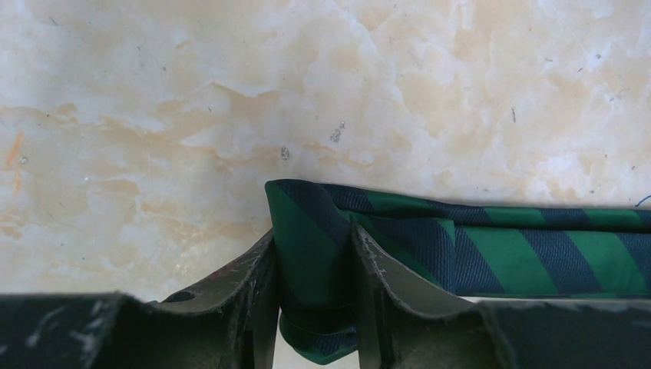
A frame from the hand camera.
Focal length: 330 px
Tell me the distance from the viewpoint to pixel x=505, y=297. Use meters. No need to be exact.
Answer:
Roughly 0.16 m.
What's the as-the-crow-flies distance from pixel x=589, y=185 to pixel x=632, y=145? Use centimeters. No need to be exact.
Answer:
Roughly 3 cm.
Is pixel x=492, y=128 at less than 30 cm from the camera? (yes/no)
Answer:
Yes.
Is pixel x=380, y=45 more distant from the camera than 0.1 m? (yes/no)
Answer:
Yes.
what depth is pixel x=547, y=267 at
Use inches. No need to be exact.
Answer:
Roughly 6 in.
